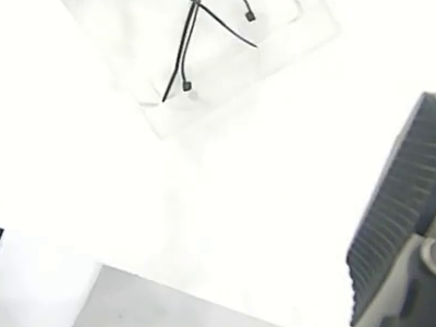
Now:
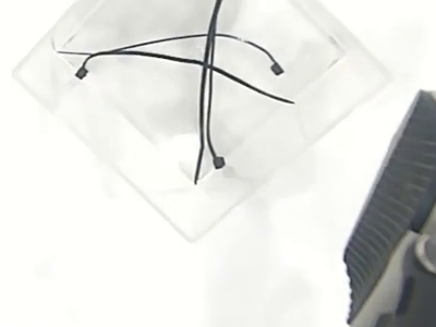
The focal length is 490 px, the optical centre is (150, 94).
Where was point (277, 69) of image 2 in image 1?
[250, 16]
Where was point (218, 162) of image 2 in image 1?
[186, 86]
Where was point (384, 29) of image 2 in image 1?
[338, 0]
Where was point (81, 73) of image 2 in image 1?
out of view
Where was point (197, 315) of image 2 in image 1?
[141, 213]
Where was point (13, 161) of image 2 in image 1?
[6, 56]
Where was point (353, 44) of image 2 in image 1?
[313, 6]
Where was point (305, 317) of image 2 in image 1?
[228, 224]
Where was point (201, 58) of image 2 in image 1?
out of view
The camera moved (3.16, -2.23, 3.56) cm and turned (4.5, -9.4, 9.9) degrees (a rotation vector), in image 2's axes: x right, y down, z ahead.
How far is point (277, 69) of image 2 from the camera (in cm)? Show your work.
Same point in image 1: (250, 16)
Lens distortion: small
Corrected for the turn = (250, 16) rotated by (-4.5, 9.4, -9.9) degrees = (323, 29)
Disparity in x = 323 − 277 = 46 px
Pixels from centre = 323 − 150 = 173 px
Depth = (focal length × move right − pixels from centre × move ahead) / disparity = (490 × 3.16 − 173 × 3.56) / 46 = (1548.4 − 615.88) / 46 = 932.52 / 46 = 20.3 cm
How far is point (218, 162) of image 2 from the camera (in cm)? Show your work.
Same point in image 1: (186, 86)
Lens distortion: small
Corrected for the turn = (186, 86) rotated by (-4.5, 9.4, -9.9) degrees = (270, 111)
Disparity in x = 270 − 218 = 52 px
Pixels from centre = 270 − 150 = 120 px
Depth = (focal length × move right − pixels from centre × move ahead) / disparity = (490 × 3.16 − 120 × 3.56) / 52 = (1548.4 − 427.2) / 52 = 1121.2 / 52 = 21.6 cm
